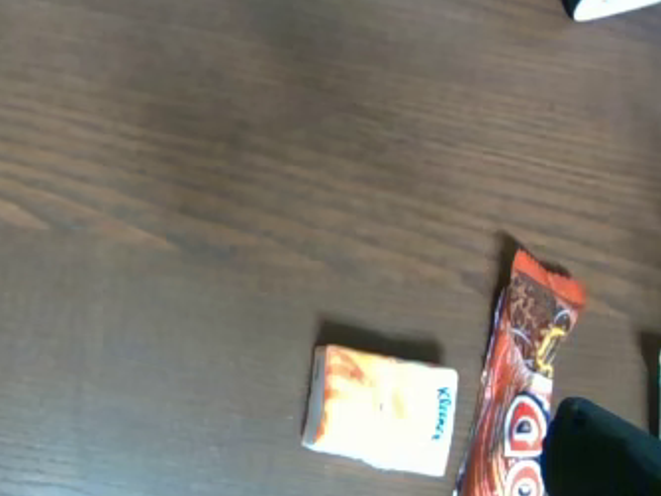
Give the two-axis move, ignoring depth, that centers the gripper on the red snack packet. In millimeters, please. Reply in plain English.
137 mm to the right and 207 mm down to line up with the red snack packet.
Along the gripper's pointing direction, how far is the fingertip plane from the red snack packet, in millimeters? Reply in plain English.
160 mm along the approach axis.
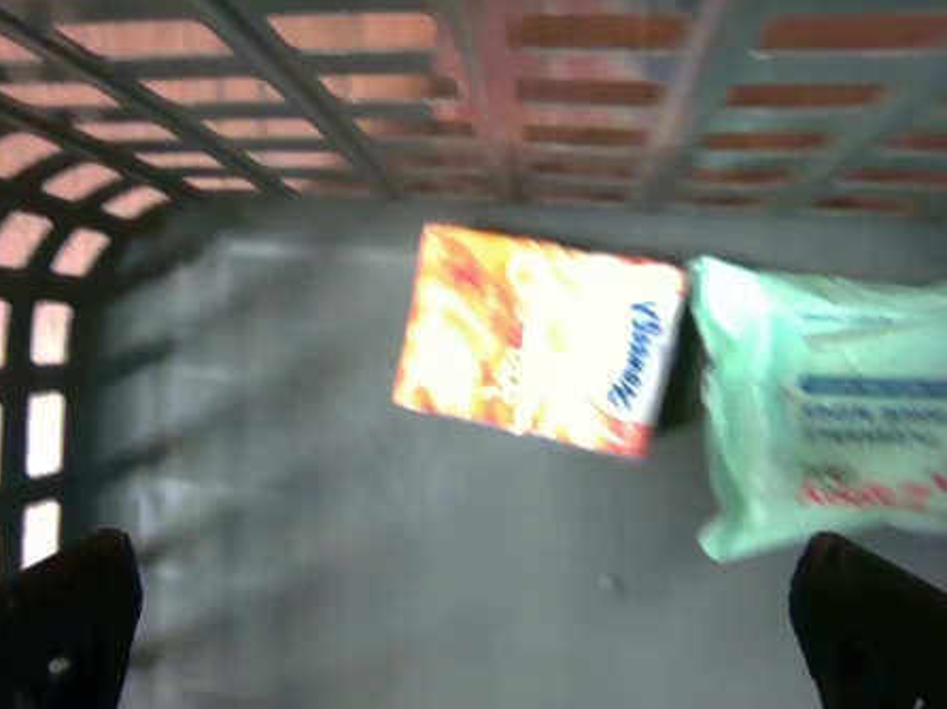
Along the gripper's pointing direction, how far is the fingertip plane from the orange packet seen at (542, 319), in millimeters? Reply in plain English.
100 mm along the approach axis.
